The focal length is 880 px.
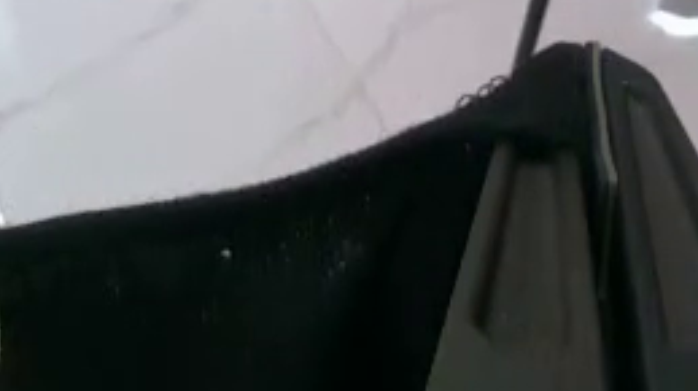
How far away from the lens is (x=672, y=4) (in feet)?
5.231

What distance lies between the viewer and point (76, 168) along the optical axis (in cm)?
132.3

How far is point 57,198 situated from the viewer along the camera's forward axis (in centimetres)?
129.9

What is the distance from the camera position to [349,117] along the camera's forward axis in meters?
1.406

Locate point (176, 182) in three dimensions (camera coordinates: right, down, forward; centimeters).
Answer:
(-23.9, -2.3, 131.5)

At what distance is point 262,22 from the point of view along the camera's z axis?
1502 millimetres

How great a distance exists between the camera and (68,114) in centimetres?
137.3

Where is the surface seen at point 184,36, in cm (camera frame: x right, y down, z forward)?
(-26.2, -26.3, 147.3)

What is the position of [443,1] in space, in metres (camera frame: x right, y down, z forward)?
(0.172, -0.353, 1.561)

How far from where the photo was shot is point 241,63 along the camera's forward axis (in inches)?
57.23

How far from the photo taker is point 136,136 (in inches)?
53.44

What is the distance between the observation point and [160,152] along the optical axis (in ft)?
4.407
